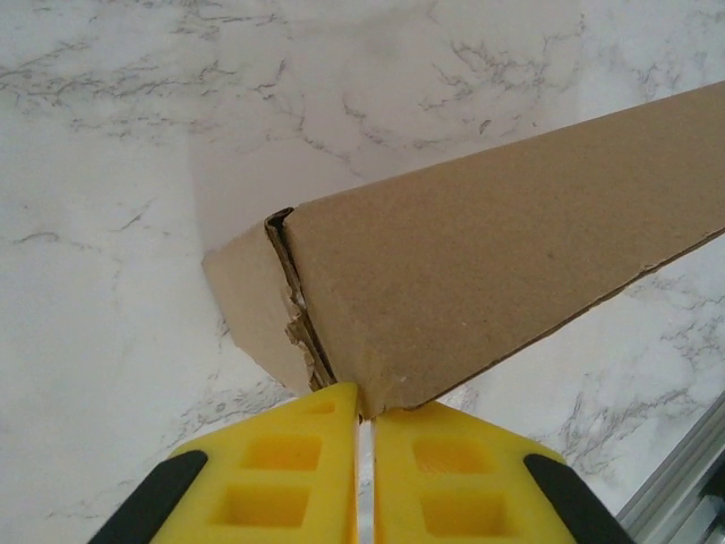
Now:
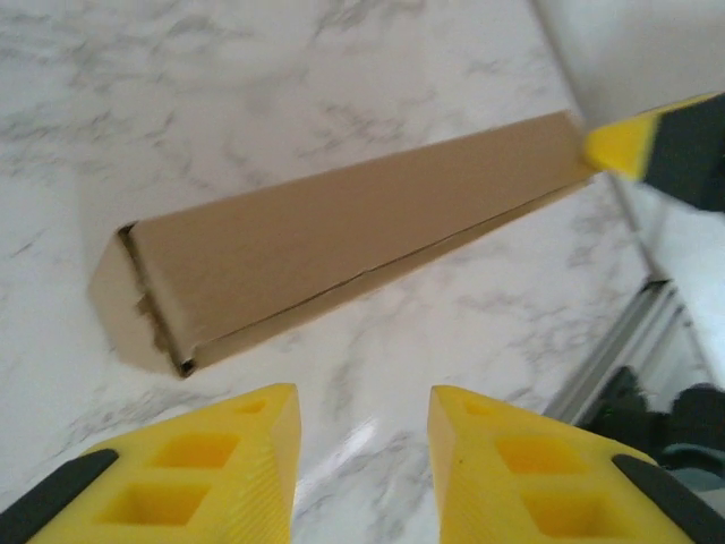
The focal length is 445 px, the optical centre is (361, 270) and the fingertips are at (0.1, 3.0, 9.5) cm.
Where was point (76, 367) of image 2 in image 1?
[188, 352]
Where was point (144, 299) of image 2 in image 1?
[299, 320]
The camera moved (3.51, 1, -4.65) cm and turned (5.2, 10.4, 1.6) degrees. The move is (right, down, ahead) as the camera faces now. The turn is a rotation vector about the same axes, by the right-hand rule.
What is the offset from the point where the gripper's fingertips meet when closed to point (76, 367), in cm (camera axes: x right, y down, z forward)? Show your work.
Same point in image 1: (188, 352)
Lens distortion: small
With the camera's turn undone = (188, 352) rotated by (-5.2, -10.4, -1.6) degrees = (85, 411)
Parallax in y = 411 − 367 = 44 px
Pixels from centre = 411 − 270 = 141 px
Depth = (focal length × move down − pixels from centre × move ahead) ÷ parallax = (445 × 1 − 141 × (-4.65)) ÷ 44 = (445 − (-655.65)) ÷ 44 = 1100.65 ÷ 44 = 25.0 cm
Right of the camera ≈ -16.2 cm
Down from the camera ≈ 5.6 cm
Offset = (right, down, depth) − fingertips = (-16.2, 5.6, 25.0) − (0.1, 3.0, 9.5) = (-16.3, 2.6, 15.5) cm
Would closing now pinch that exact spot? no
